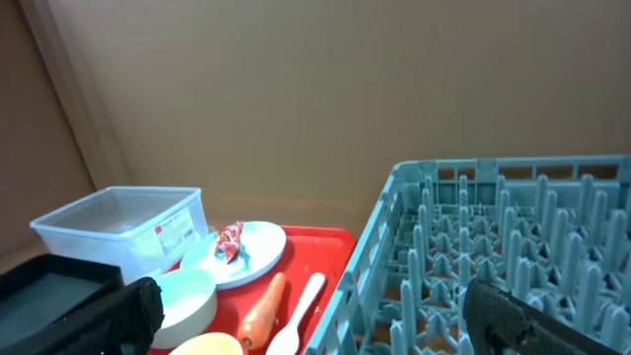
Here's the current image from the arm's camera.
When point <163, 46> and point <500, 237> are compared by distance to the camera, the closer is point <500, 237>.
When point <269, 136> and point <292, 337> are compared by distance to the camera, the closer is point <292, 337>.
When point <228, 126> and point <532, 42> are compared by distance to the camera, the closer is point <532, 42>.
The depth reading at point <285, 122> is 67.4 centimetres.
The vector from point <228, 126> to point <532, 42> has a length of 59.0 centimetres.
